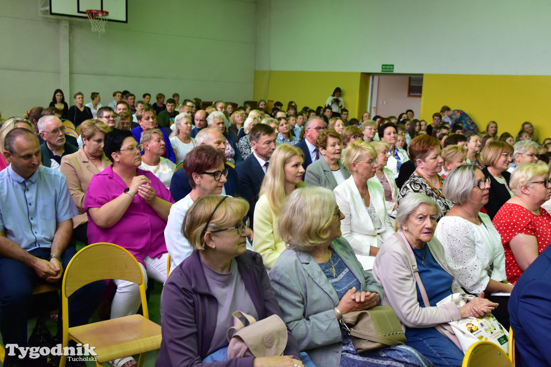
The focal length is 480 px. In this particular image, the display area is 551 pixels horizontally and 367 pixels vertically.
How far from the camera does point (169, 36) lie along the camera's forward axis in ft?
49.8

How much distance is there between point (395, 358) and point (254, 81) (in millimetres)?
16074

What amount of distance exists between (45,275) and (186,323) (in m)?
1.38

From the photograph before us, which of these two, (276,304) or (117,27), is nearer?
(276,304)

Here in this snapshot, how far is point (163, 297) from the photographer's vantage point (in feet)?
6.00

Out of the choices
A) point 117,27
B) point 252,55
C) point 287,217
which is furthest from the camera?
point 252,55

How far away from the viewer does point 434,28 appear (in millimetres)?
12445

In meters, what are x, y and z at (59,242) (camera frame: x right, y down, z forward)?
(-1.32, 0.36, 2.91)

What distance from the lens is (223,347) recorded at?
1.88 m

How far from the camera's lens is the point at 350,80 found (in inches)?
568

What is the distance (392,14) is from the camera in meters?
13.2

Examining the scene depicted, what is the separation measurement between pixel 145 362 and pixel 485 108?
11308 millimetres

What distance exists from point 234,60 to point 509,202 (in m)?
14.4

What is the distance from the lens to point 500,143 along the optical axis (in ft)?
15.1

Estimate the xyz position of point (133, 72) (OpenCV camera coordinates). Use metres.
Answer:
(-4.35, -3.42, 14.60)

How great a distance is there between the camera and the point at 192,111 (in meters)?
10.2

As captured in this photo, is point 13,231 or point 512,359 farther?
point 13,231

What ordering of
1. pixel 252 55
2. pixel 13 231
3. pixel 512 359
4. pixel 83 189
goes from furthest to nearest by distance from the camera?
pixel 252 55 → pixel 83 189 → pixel 13 231 → pixel 512 359

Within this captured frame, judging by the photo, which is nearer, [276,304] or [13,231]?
[276,304]

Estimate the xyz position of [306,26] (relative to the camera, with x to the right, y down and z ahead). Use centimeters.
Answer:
(103, -512, 1549)

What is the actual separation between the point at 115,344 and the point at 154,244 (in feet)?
3.24

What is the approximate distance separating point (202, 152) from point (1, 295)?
134 centimetres

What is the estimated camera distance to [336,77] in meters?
14.8
